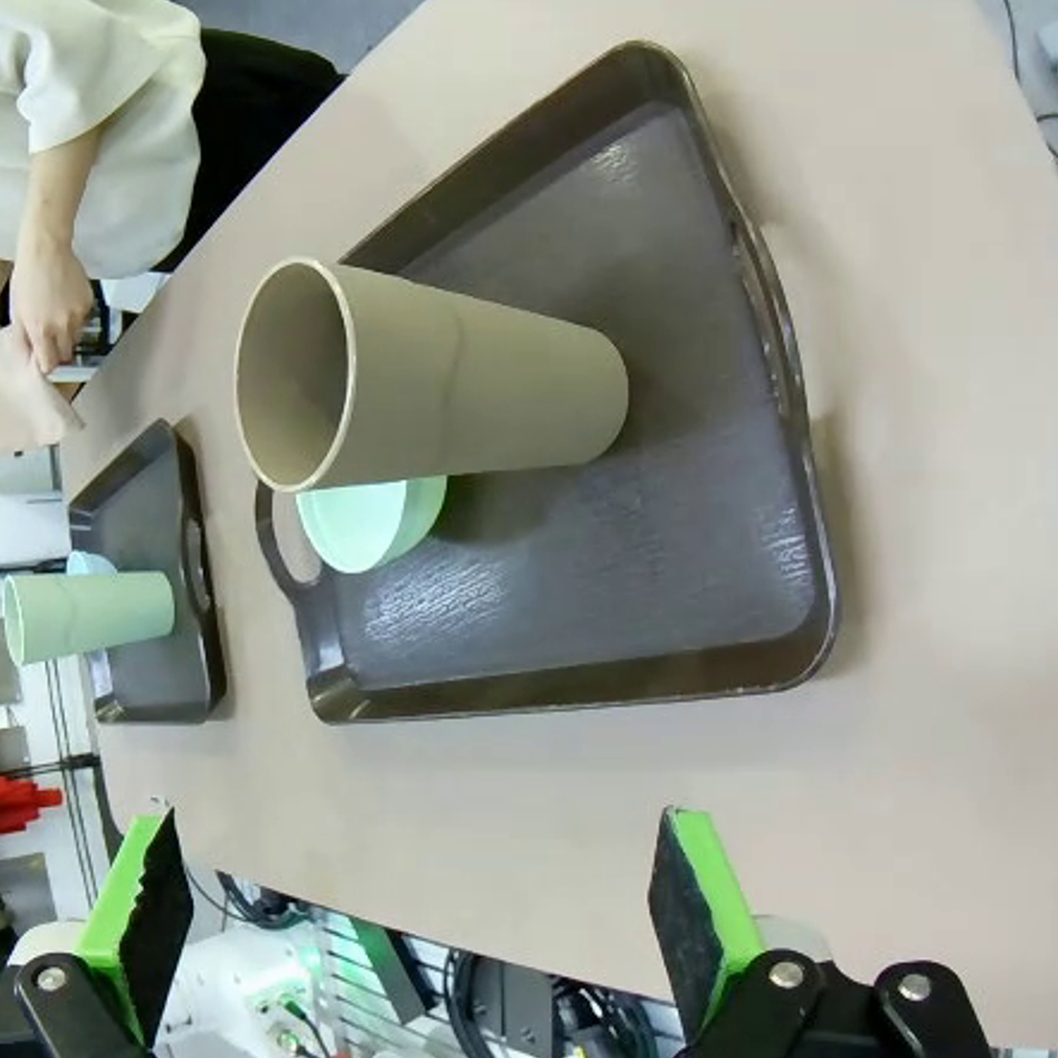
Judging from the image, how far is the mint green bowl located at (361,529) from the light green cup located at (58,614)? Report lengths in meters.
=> 0.401m
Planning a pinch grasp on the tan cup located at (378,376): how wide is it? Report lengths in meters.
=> 0.068m
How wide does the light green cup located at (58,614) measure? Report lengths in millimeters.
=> 70mm
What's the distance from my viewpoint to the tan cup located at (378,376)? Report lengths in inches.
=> 10.9in
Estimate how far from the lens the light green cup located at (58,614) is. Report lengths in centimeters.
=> 74.1cm
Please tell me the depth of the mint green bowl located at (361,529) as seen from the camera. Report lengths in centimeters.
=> 47.1cm
